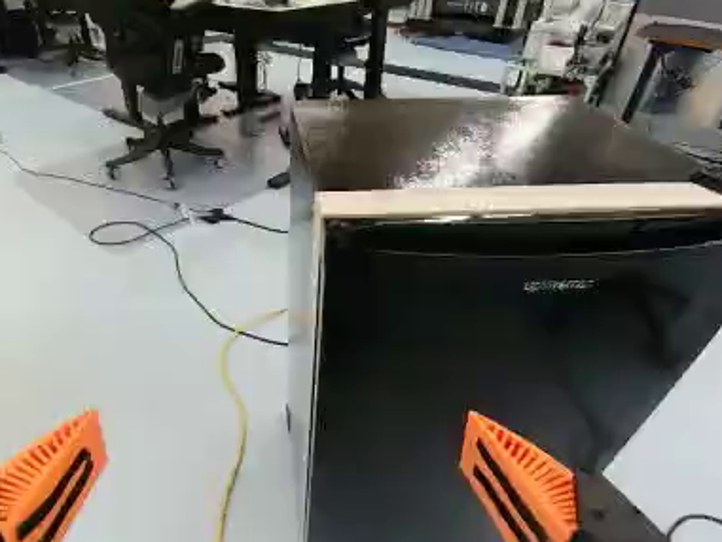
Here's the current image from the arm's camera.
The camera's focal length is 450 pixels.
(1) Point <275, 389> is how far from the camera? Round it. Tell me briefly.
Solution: 1.2 m, roughly.
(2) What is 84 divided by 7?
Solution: It's 12.
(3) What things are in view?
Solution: A small black fridge, an office chair, desks, black and yellow cables, and orange gripper fingers are in view.
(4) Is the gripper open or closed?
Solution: It's open.
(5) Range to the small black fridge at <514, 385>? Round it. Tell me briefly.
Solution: It's roughly 0.6 m from the lens.
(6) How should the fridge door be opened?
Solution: Grip the door by its edge and pull it slowly, keeping the swing path clear.
